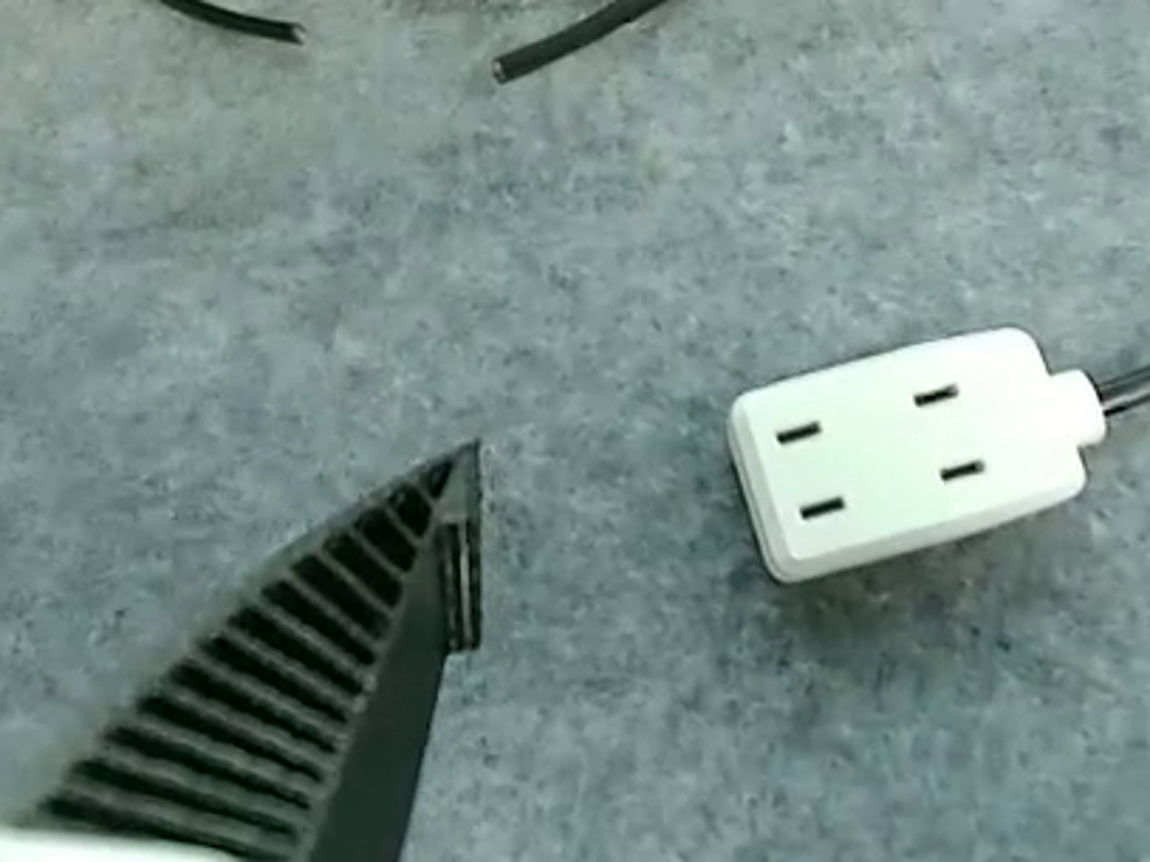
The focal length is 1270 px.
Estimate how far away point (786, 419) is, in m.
0.200
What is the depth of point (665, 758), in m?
0.202
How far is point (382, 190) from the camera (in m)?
0.256
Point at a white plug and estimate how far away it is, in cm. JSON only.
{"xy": [919, 447], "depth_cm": 19.4}
